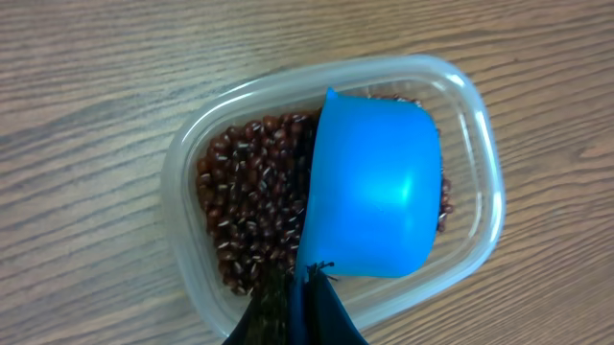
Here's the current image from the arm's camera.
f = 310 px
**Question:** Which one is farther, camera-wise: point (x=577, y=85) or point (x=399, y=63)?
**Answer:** point (x=577, y=85)

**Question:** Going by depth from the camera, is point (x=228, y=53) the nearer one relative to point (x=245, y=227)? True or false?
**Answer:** false

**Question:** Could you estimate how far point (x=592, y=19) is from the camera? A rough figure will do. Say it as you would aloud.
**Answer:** eleven inches

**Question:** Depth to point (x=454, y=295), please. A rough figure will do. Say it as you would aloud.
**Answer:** nine inches

